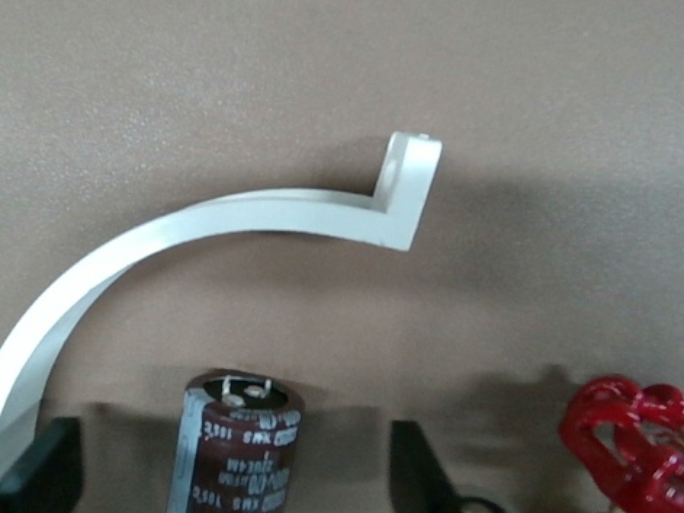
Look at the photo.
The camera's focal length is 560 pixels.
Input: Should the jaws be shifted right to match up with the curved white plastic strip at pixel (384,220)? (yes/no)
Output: yes
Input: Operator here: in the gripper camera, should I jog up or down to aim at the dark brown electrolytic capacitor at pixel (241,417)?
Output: Nudge it up.
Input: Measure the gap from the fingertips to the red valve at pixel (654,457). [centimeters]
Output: Looks like 10.4 centimetres.
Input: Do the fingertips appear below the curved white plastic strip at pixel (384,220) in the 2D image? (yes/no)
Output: Yes.
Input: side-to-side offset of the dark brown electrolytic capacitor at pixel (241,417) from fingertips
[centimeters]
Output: About 0.4 centimetres to the right.
